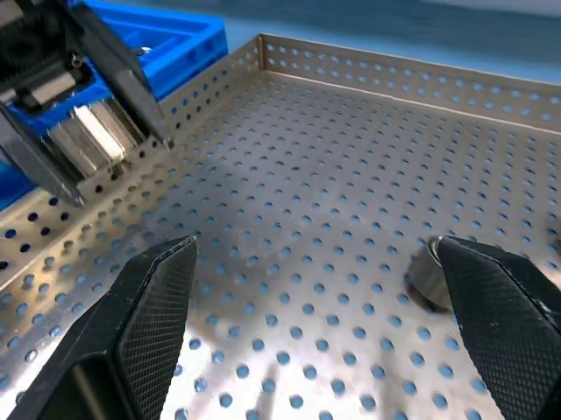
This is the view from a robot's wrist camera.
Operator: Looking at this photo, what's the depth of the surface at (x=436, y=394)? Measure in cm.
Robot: 16.6
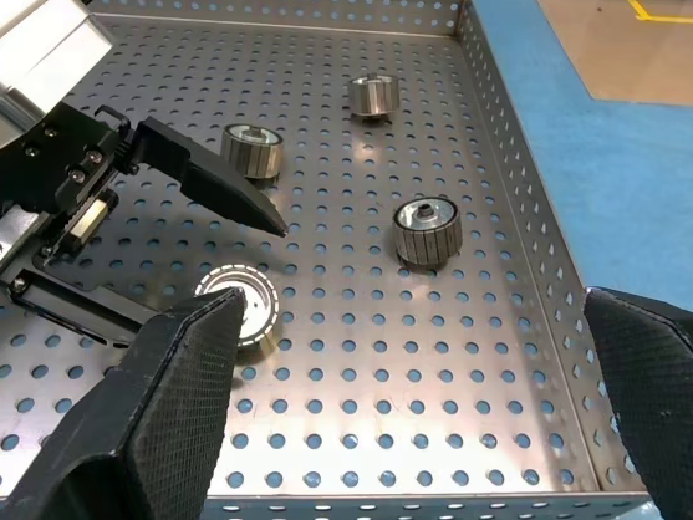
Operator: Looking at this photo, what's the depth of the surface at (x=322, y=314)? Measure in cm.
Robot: 24.3
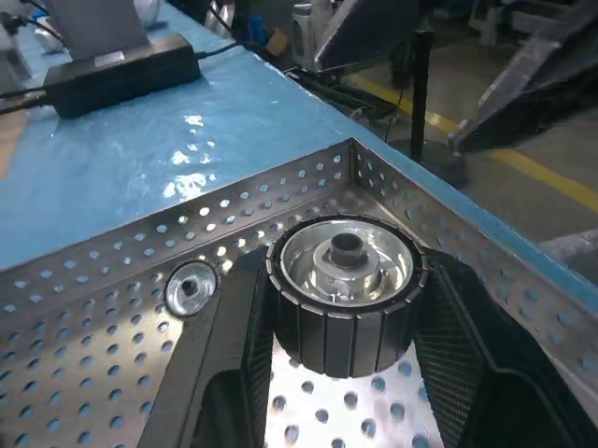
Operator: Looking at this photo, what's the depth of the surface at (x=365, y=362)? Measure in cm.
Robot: 8.0
